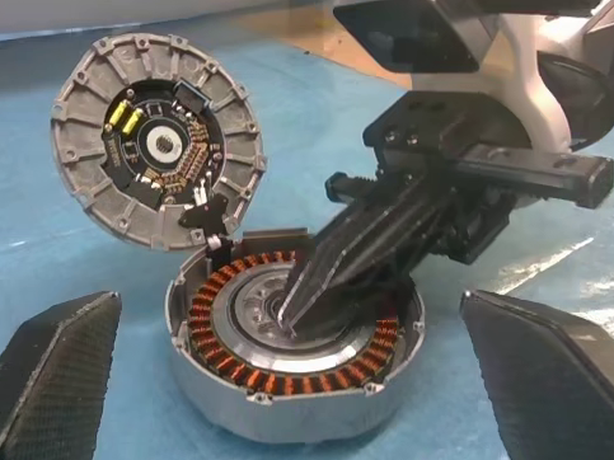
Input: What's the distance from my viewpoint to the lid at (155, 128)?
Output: From the viewpoint of this photo, the lid at (155, 128) is 206 mm away.
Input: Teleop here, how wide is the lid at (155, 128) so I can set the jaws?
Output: In reality, the lid at (155, 128) is 87 mm wide.
